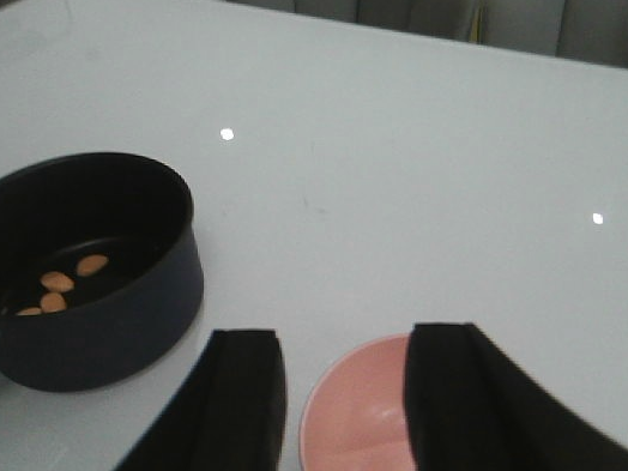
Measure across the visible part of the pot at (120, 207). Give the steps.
Real span: about 17.9 cm
Edges: (77, 155), (77, 390)
Apparent span = 390 - 155 = 235 px
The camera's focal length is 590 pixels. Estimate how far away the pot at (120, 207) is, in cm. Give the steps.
Distance from the camera = focal length * real span / apparent span = 590 * 17.9 / 235 = 44.9 cm
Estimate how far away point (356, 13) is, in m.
1.17
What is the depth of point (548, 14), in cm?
97.1
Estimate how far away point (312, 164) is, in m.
0.61
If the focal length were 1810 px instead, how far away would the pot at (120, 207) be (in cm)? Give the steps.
Distance from the camera = focal length * real span / apparent span = 1810 * 17.9 / 235 = 137.9 cm
